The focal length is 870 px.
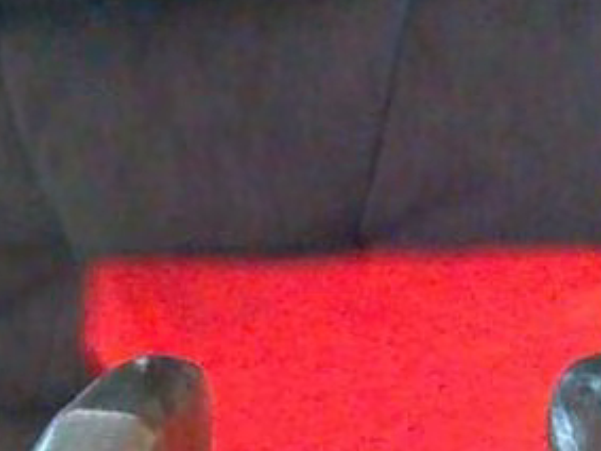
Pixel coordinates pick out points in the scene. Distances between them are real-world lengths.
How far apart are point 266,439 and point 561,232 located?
247 mm

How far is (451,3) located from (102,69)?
0.24 m

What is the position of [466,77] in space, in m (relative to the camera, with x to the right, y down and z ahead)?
(0.101, -0.089, 0.541)

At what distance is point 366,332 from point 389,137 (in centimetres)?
16.4

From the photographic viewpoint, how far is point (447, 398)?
39.5 centimetres

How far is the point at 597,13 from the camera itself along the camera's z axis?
1.712 ft

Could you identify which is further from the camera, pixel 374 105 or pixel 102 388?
pixel 374 105

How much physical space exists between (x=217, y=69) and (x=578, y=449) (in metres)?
0.52

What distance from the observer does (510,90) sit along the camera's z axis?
53.5 centimetres

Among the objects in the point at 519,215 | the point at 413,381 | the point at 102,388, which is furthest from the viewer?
the point at 519,215

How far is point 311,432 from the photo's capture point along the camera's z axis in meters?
0.39

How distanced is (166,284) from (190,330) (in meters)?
0.05

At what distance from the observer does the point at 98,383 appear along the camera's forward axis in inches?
3.32

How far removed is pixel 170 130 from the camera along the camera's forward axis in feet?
1.99

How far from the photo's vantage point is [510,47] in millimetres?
534

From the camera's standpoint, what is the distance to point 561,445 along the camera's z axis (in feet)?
0.33

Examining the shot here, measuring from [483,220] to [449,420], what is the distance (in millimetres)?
193

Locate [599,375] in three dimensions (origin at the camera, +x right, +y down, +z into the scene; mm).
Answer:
(33, 16, 93)

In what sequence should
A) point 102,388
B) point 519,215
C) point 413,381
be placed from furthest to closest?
point 519,215 > point 413,381 > point 102,388

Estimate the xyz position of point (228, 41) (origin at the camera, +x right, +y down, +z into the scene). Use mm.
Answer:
(-47, -119, 590)

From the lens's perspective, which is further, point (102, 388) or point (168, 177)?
point (168, 177)

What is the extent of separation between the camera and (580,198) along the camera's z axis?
532 millimetres
